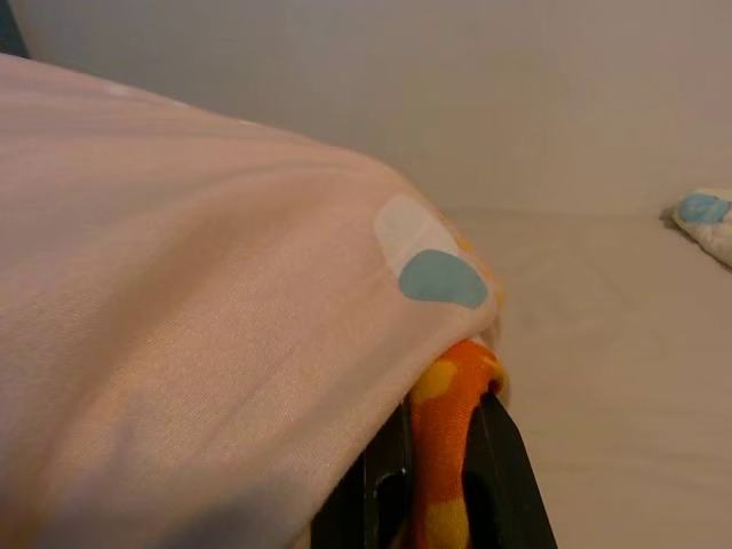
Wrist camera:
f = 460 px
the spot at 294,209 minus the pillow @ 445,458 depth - 3.3 centimeters.
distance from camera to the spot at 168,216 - 8.5 centimeters.
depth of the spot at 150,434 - 6.6 centimeters.
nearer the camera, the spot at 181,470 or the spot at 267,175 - The spot at 181,470.
